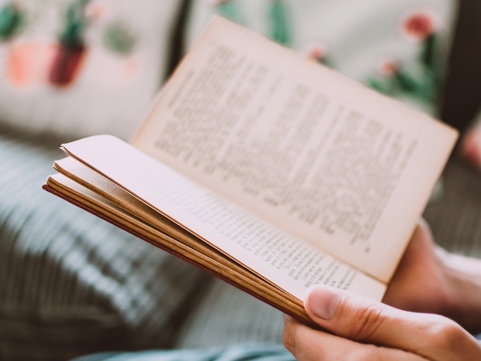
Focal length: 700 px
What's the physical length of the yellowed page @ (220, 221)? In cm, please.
Around 18.1 cm
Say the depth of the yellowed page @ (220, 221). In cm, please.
Around 35.9 cm
